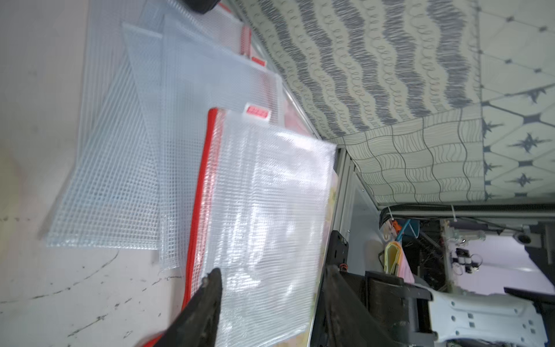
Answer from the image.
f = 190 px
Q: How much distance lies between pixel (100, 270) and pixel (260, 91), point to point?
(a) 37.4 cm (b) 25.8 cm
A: b
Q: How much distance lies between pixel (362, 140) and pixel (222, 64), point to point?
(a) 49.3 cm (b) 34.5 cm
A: b
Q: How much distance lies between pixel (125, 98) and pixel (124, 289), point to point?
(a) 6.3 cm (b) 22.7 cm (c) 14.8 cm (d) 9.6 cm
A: c
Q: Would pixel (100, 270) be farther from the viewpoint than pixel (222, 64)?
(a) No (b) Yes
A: a
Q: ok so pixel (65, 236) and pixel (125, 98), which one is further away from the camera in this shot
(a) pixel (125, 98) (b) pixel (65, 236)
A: a
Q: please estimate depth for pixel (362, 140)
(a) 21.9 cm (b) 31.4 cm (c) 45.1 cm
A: c
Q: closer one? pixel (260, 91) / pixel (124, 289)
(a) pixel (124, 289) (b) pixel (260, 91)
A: a
